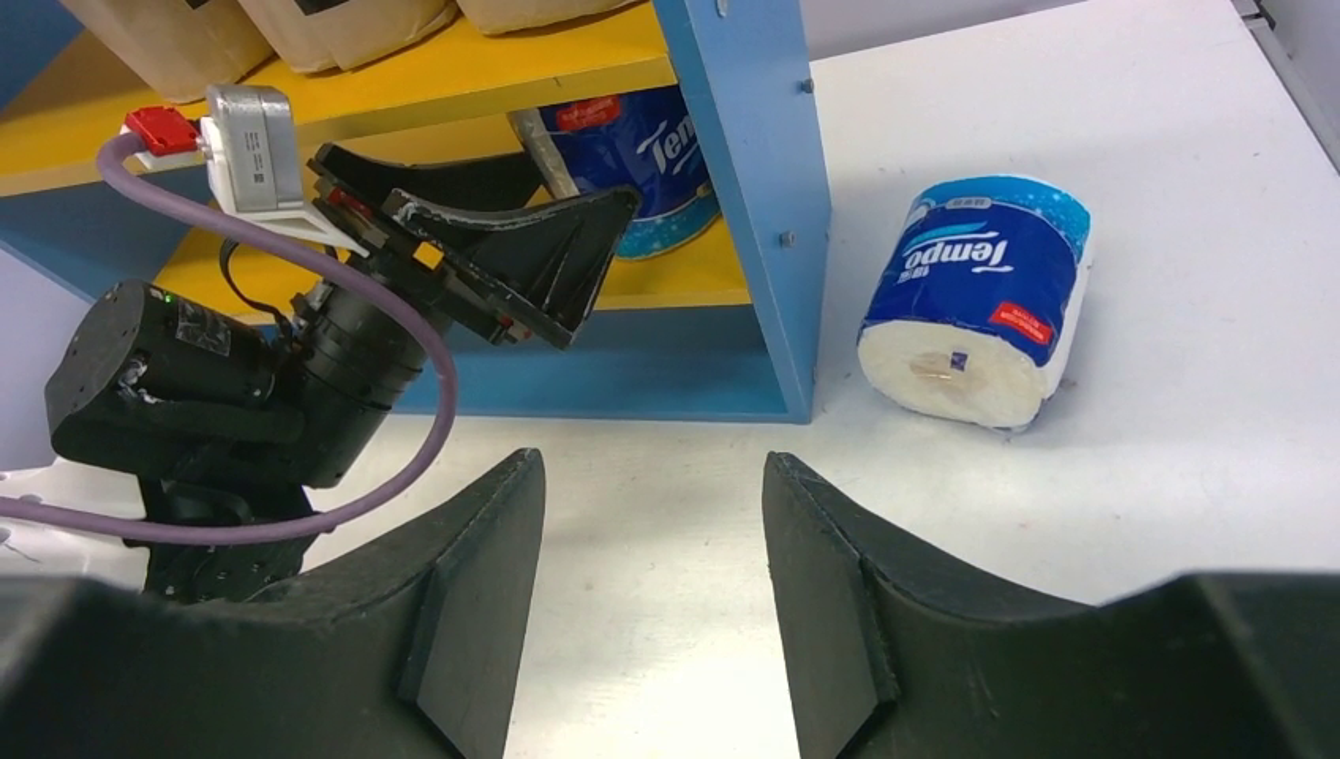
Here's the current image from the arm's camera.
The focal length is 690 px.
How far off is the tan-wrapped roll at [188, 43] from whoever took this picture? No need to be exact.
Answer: 33 centimeters
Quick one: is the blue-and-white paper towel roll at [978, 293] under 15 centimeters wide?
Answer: Yes
